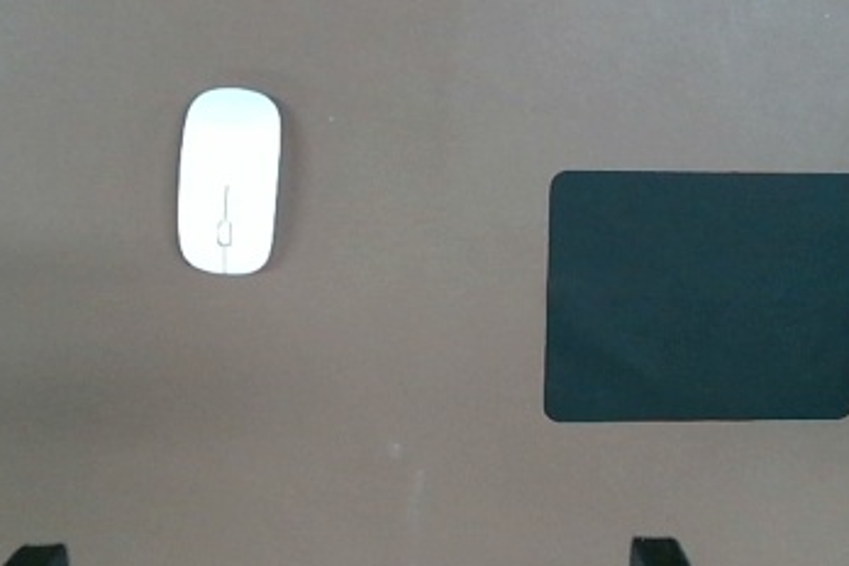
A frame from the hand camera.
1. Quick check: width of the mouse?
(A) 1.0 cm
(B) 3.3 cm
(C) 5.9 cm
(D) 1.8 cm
(C)
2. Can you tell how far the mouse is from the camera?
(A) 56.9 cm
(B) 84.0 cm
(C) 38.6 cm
(A)
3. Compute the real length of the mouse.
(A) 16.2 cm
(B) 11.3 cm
(B)
